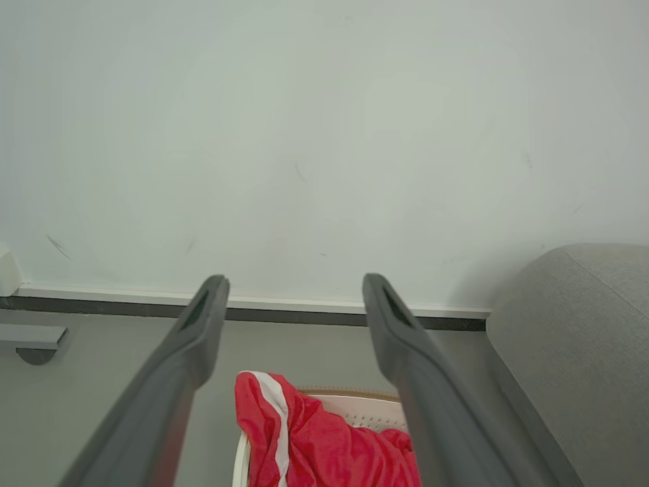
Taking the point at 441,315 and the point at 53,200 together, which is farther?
the point at 441,315

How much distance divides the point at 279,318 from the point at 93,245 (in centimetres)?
43.2

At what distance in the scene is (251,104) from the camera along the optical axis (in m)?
0.54

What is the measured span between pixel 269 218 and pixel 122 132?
29.6cm

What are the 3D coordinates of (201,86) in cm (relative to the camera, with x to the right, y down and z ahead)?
(-19.7, -25.3, 51.6)

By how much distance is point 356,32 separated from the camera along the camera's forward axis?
51.4cm

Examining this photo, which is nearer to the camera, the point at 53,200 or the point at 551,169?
the point at 53,200

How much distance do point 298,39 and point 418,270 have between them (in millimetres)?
512

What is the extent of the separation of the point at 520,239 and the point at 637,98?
1.020 feet

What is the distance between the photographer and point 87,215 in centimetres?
58.8

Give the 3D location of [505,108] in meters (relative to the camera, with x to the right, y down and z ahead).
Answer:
(0.310, -0.232, 0.604)

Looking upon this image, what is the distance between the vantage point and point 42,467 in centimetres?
42.6

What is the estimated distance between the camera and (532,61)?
1.876 feet

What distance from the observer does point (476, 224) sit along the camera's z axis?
2.357 ft

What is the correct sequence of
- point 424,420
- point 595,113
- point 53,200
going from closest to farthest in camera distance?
1. point 424,420
2. point 53,200
3. point 595,113

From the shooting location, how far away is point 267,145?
22.71 inches

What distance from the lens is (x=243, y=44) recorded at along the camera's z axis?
498 millimetres
